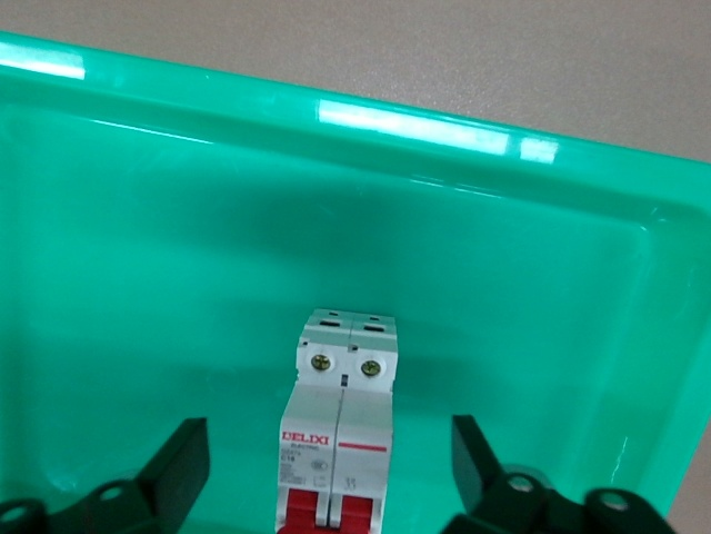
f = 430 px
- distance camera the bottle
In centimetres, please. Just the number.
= Can't see any bottle
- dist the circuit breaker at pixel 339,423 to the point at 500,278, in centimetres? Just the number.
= 9.5
